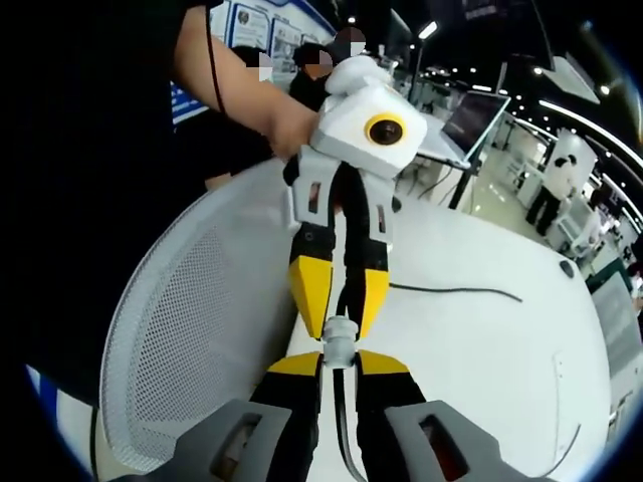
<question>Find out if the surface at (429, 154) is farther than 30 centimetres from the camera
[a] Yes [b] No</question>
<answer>a</answer>
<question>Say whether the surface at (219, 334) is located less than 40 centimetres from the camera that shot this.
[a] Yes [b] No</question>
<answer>a</answer>
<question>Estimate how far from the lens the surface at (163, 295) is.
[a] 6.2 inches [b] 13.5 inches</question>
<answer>a</answer>
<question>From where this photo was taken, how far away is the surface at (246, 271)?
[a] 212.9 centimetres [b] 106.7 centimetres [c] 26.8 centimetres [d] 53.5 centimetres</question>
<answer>c</answer>
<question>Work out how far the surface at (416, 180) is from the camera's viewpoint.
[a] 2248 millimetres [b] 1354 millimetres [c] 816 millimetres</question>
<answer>a</answer>
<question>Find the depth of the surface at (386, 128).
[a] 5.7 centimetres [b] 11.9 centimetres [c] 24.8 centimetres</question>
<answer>b</answer>
